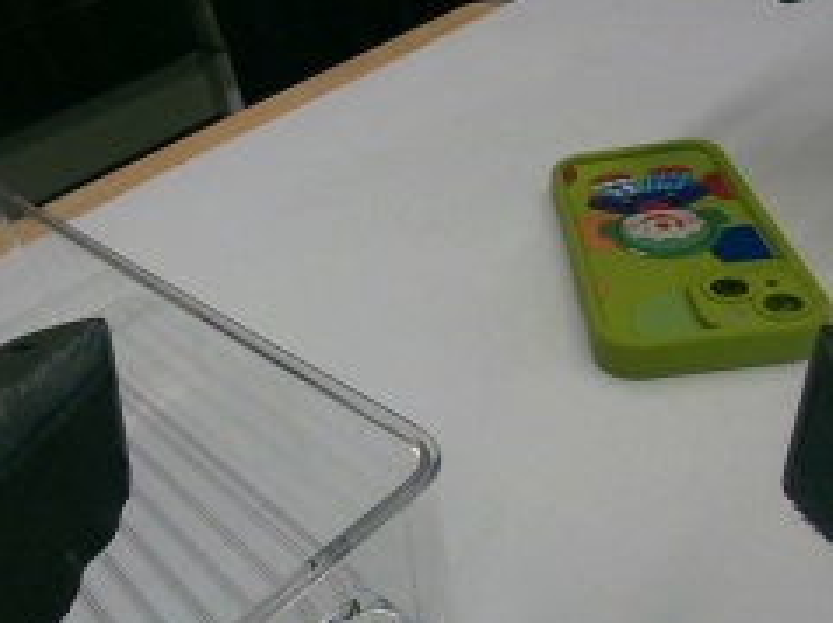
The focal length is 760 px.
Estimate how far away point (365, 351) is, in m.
0.29
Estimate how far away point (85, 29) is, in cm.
172.9
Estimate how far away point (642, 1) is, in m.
0.58
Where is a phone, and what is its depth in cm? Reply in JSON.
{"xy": [705, 299], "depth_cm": 25.8}
